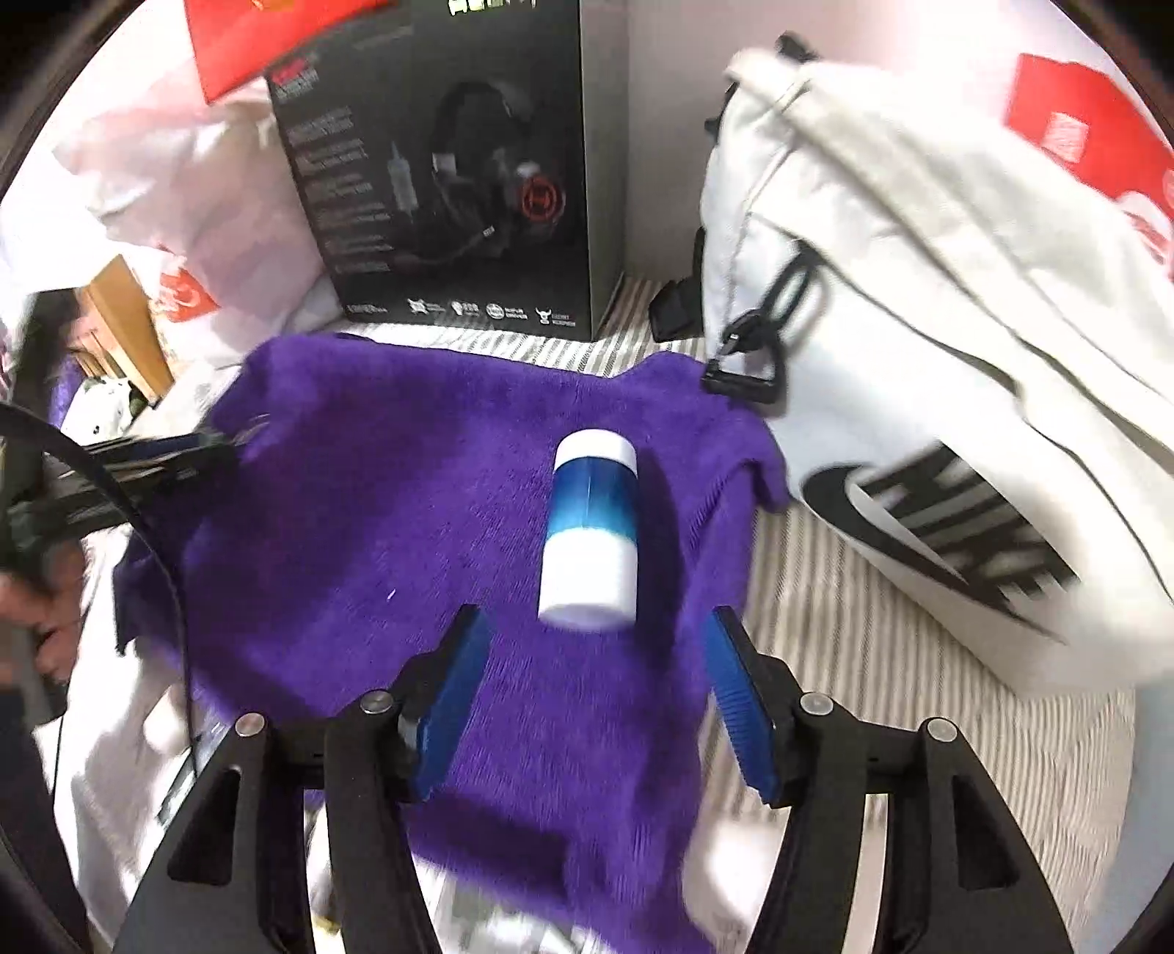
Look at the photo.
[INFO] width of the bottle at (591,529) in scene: 35 millimetres
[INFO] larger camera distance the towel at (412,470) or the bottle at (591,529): the towel
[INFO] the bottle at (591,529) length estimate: 82 millimetres
